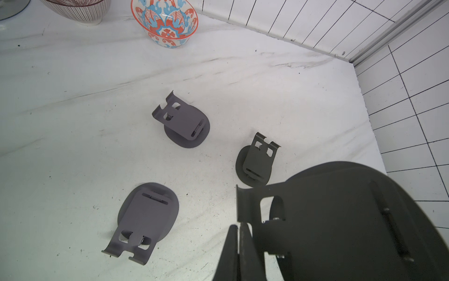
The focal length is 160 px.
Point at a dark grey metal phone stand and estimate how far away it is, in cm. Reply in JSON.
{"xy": [186, 123], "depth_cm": 29.2}
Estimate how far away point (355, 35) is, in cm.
51.0
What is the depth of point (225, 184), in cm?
30.3
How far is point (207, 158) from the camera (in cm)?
30.5
